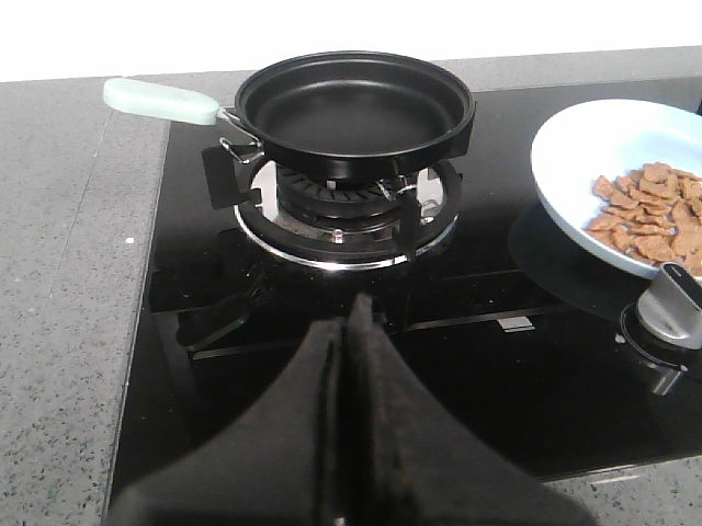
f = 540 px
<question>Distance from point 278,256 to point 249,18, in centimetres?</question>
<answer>34.6</answer>
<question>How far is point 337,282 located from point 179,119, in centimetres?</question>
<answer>14.1</answer>
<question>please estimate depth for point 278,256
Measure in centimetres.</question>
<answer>37.1</answer>
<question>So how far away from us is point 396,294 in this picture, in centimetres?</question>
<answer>35.0</answer>
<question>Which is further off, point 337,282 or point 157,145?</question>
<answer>point 157,145</answer>
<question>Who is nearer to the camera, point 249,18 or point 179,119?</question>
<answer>point 179,119</answer>
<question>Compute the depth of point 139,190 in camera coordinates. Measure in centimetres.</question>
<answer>44.1</answer>
